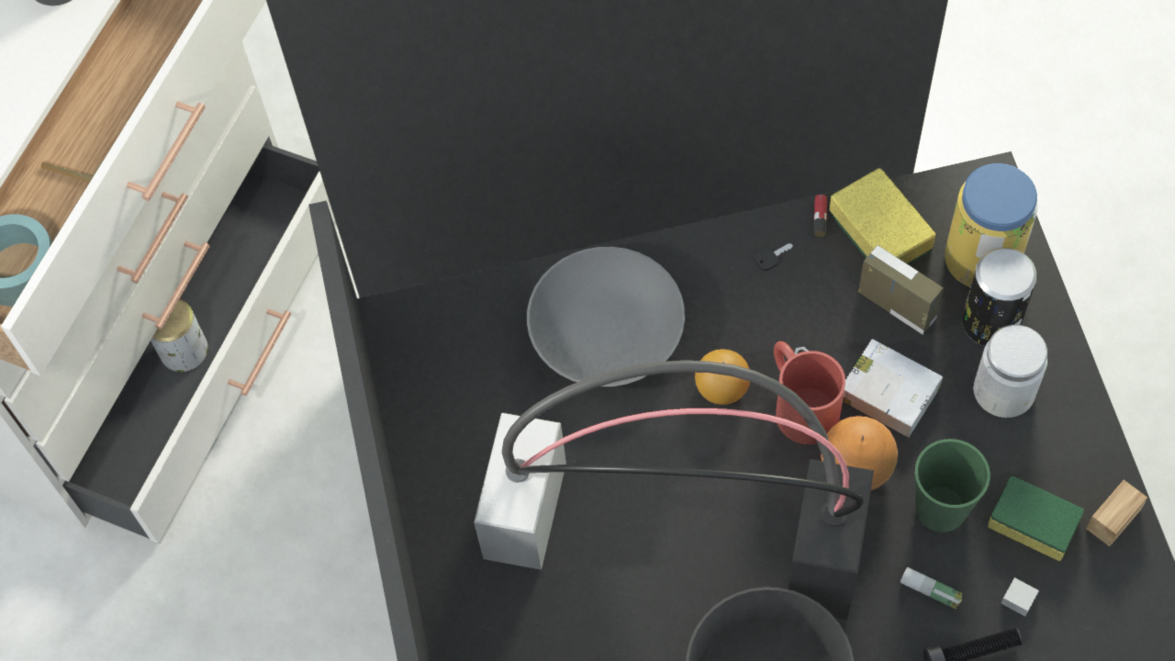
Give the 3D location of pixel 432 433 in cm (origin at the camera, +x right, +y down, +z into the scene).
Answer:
(-17.5, 11.7, 219.4)

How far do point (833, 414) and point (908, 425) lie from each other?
91 mm

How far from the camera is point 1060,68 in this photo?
10.378 feet

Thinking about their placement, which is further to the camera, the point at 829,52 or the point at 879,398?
the point at 829,52

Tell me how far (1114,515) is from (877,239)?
0.415 metres

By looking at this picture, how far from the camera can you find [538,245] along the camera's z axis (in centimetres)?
279.0

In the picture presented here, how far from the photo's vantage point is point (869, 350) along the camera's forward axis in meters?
2.185

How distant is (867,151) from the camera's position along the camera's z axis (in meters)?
2.774

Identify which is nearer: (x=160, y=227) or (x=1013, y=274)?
(x=1013, y=274)

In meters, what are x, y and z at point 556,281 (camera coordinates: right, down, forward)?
(-0.036, -0.057, 2.248)

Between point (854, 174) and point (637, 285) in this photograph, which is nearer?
point (637, 285)

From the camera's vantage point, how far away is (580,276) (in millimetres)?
2259

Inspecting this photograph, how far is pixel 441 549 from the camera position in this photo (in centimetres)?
213.0

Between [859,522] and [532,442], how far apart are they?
356mm

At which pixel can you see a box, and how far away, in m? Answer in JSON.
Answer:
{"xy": [900, 289], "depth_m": 2.179}

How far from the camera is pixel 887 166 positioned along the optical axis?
2.823m

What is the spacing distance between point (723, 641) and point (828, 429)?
266 mm

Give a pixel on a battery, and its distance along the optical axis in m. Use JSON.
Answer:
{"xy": [820, 215], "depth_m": 2.286}

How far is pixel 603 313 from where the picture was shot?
7.382 ft
